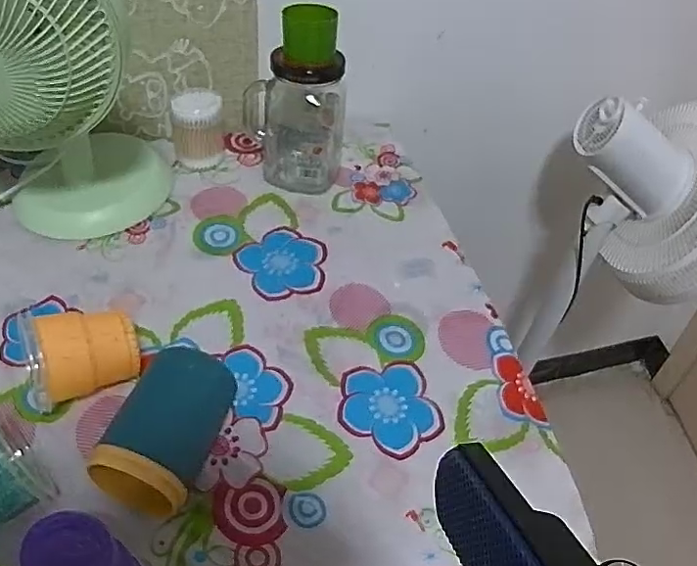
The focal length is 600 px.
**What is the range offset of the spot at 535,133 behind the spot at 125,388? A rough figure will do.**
42 centimeters, approximately.

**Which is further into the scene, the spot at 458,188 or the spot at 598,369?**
My answer is the spot at 598,369.

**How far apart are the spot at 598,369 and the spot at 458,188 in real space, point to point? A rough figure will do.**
The distance is about 85 centimeters.

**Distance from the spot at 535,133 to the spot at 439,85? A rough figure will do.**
About 19 centimeters apart.

